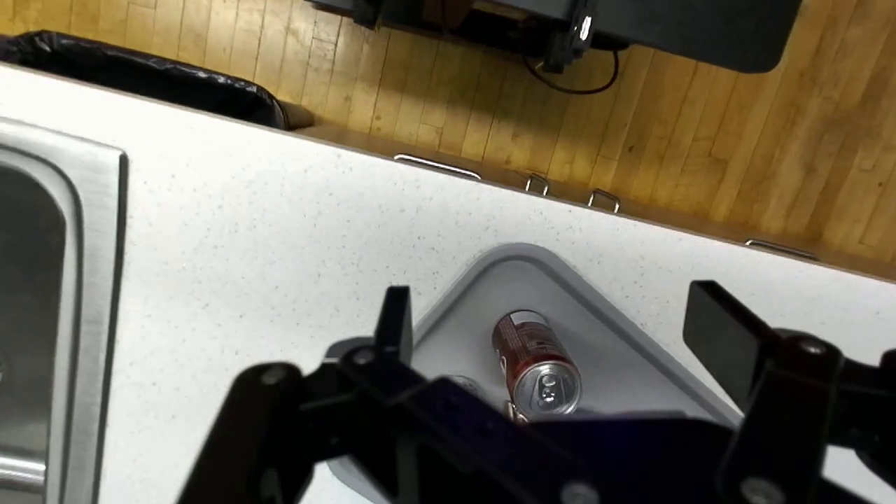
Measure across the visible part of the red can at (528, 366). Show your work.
Actual size ≈ 5.2 cm
Endpoints: (504, 375), (566, 353)
Size in the image = √((566 - 504)² + (375 - 353)²) = 66 px
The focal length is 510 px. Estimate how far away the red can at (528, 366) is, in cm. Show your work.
Depth = focal length × actual size / size in the image = 510 × 5.2 / 66 = 40.2 cm
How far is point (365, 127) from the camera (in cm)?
126.6
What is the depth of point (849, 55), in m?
1.311
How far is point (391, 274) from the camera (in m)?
0.470
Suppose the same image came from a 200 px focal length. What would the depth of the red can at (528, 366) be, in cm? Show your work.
Depth = focal length × actual size / size in the image = 200 × 5.2 / 66 = 15.8 cm
